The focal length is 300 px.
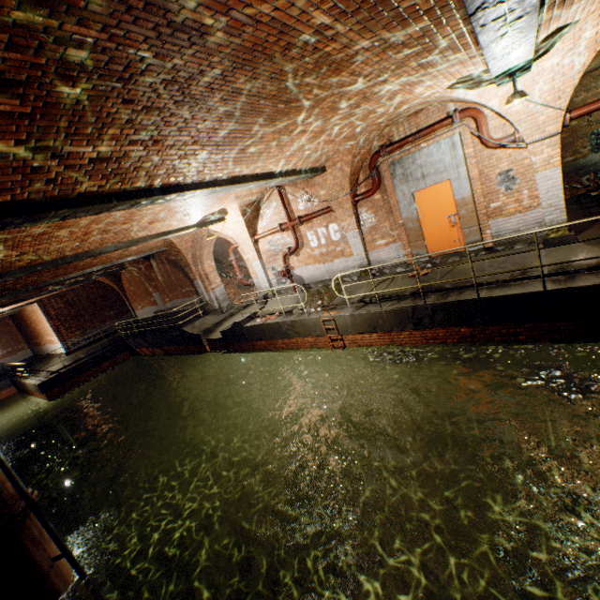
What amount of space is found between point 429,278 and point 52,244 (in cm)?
1006

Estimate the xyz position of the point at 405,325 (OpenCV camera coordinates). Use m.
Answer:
(2.99, 0.73, 8.50)

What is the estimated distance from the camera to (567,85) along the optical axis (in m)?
6.21

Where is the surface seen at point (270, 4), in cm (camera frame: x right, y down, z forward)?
(-22, -225, 229)

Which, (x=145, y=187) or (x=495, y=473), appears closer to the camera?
(x=145, y=187)

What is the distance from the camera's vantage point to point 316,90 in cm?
435

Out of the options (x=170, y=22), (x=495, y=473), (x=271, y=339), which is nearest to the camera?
(x=170, y=22)

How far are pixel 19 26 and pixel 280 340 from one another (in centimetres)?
1050

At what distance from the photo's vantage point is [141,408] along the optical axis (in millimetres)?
20266

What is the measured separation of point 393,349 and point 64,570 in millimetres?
8354

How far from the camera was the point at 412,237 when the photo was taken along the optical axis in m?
9.60

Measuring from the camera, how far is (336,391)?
11.2 meters

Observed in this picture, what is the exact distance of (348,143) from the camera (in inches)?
318

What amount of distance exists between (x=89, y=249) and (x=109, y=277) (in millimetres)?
14898

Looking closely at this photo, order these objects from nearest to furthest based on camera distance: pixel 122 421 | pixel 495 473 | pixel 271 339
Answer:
pixel 495 473 → pixel 271 339 → pixel 122 421

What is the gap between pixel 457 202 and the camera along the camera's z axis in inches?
336

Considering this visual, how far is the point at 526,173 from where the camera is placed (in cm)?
757

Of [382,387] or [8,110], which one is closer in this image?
[8,110]

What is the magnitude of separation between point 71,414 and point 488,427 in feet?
69.4

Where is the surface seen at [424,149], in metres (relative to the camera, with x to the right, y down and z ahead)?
(3.52, -4.26, 8.50)

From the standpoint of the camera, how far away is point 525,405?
7605mm

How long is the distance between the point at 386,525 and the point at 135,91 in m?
10.5

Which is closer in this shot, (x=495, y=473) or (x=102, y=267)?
(x=495, y=473)
